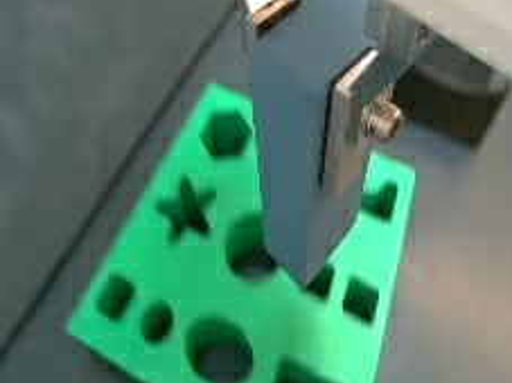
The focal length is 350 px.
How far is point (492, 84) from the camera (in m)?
0.460
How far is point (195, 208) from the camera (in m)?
0.354
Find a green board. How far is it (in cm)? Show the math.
Position in the image: (190, 289)
Edge pixels: (138, 204), (381, 342)
Span in the image = √((381 - 138)² + (342 - 204)²) = 279 px
True span ≈ 22.7 cm
Depth = focal length · true span / span in the image = 350 · 22.7 / 279 = 28.5 cm
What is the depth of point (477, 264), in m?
0.356
